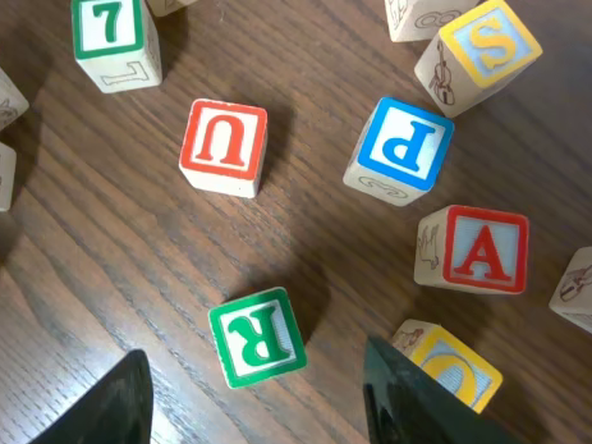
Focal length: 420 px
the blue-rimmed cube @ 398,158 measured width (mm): 31
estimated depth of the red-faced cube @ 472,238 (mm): 150
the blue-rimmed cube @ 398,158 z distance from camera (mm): 156
